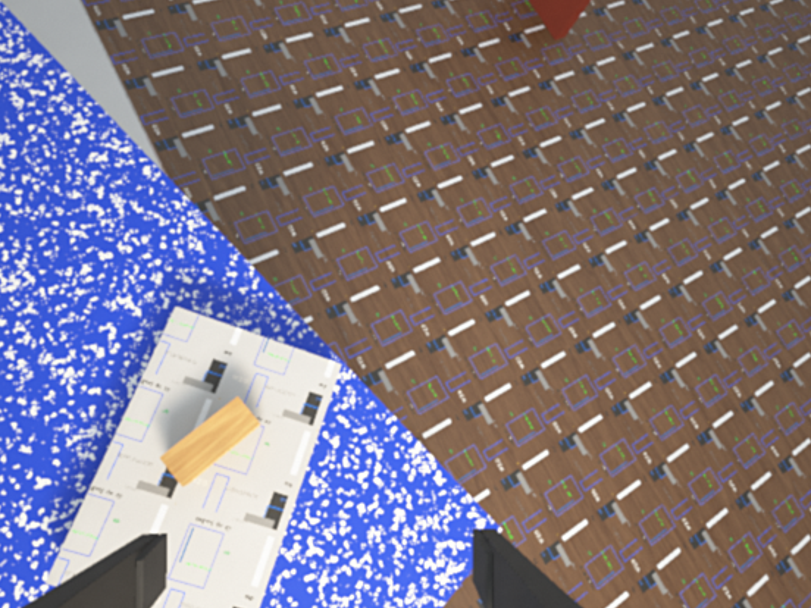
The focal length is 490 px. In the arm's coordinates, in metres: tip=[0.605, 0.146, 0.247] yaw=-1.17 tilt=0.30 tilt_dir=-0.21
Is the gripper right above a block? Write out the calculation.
Block: pixel (209, 441)
Going straight down, the gripper lands at: (293, 497)
Error right in the image ≈ -0.059 m
Error up in the image ≈ 0.039 m
Image right, in the arm's axes = (cos(yaw), sin(yaw)) = (cos(-1.17), sin(-1.17)) = (0.390, -0.921)
Image up, in the arm's axes = (-sin(yaw), cos(yaw)) = (0.921, 0.390)
Move = error right × image right + error up × image up = -0.059 × (0.390, -0.921) + 0.039 × (0.921, 0.390) = (0.013, 0.070) m
Goal = tip + move = (0.605, 0.146) + (0.013, 0.070) = (0.618, 0.216) m
Distance to move = √(0.013² + 0.070²) = 0.071 m
Lined up (within 0.02 m)? 0.071 ≥ 0.02, so no
